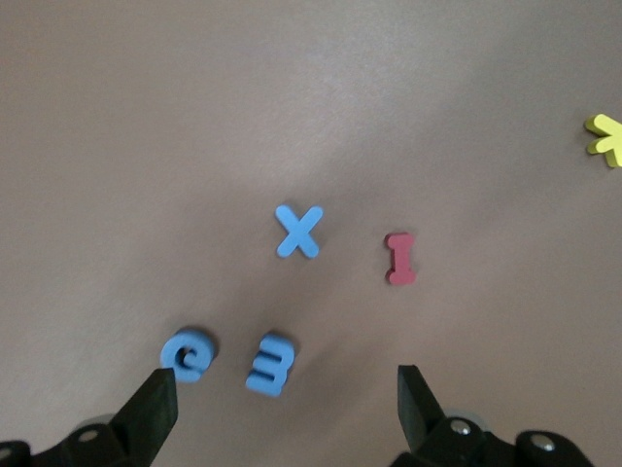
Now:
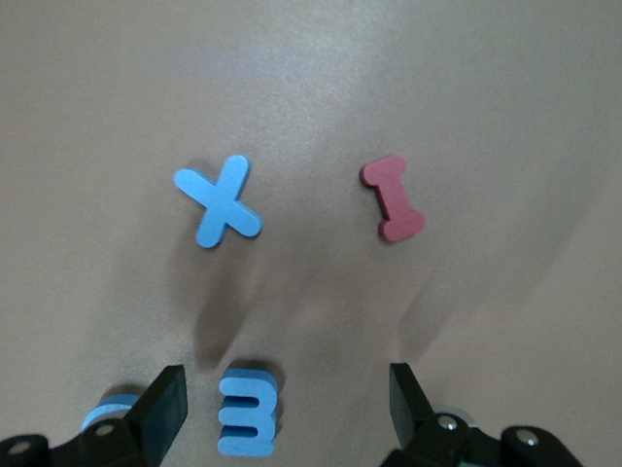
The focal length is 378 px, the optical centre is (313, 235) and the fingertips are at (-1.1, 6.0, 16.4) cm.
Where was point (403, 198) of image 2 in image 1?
[407, 261]
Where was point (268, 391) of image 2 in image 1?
[289, 354]
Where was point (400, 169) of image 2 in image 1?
[411, 243]
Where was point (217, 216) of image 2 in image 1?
[294, 239]
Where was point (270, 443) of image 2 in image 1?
[280, 387]
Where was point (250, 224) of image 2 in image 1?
[312, 250]
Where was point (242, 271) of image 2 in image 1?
[296, 276]
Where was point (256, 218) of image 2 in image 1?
[317, 247]
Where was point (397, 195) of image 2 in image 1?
[404, 257]
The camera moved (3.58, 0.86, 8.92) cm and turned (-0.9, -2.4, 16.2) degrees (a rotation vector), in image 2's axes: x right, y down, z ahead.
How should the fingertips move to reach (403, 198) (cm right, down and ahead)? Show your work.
In image 1: (407, 261)
Lens distortion: small
With the camera's turn undone = (407, 261) rotated by (0.9, 2.4, -16.2) degrees = (426, 226)
Parallax in y = 226 - 198 = 28 px
Pixels from centre = 226 - 235 = -9 px
Depth = (focal length · move down - pixels from centre · move ahead) / parallax = (378 · 0.86 - (-9) · 8.92) / 28 = (325.08 - (-80.28)) / 28 = 405.36 / 28 = 14.5 cm
Right of the camera = (x - centre x) · depth / focal length = (403 - 313) · 14.5 / 378 = 3.5 cm
Down from the camera = (y - centre y) · depth / focal length = (198 - 235) · 14.5 / 378 = -1.4 cm
From the fingertips = (right, down, depth) - fingertips = (3.5, -1.4, 14.5) - (-1.1, 6.0, 16.4) = (4.6, -7.4, -1.9) cm
Between the fingers? no
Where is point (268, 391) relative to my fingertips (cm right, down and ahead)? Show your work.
In image 1: (289, 354)
Lens distortion: small
With the camera's turn undone = (289, 354) rotated by (0.9, 2.4, -16.2) degrees = (338, 347)
Parallax in x = 338 - 268 = 70 px
Pixels from centre = 338 - 313 = 25 px
Depth = (focal length · move right - pixels from centre · move ahead) / parallax = (378 · 3.58 - 25 · 8.92) / 70 = (1353.24 - 223) / 70 = 1130.24 / 70 = 16.1 cm
Right of the camera = (x - centre x) · depth / focal length = (268 - 313) · 16.1 / 378 = -1.9 cm
Down from the camera = (y - centre y) · depth / focal length = (391 - 235) · 16.1 / 378 = 6.6 cm
From the fingertips = (right, down, depth) - fingertips = (-1.9, 6.6, 16.1) - (-1.1, 6.0, 16.4) = (-0.8, 0.6, -0.3) cm
Between the fingers? yes
